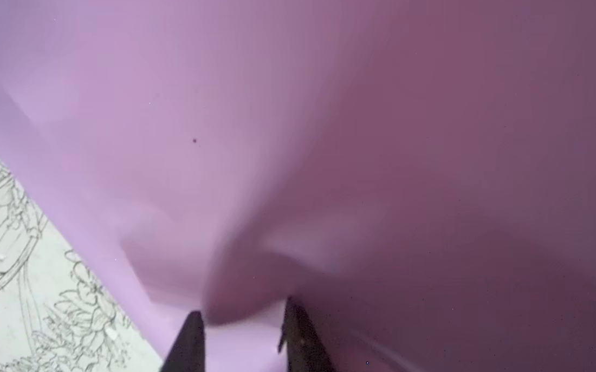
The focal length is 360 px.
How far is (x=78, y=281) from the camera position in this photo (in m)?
0.13

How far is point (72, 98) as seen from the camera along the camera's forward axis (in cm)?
8.3

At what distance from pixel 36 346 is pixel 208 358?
97mm

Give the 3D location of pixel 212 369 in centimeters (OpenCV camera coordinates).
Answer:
(-2.8, 5.2, 12.1)

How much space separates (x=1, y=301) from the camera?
0.502 feet

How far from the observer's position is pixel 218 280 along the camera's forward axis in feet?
0.34

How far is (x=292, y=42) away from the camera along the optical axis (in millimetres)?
70

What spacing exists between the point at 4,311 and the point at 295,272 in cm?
14.7

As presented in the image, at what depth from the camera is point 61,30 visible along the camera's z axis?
7.5 centimetres

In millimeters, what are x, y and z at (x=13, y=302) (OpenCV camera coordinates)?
(-122, 47, 150)

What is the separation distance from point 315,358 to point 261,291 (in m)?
0.02

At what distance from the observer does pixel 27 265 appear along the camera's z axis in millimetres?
136

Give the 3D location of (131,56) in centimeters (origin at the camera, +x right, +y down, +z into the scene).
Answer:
(-3.8, -2.7, 7.5)

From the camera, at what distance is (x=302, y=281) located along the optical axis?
0.10m

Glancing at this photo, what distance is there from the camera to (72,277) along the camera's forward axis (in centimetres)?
13.1
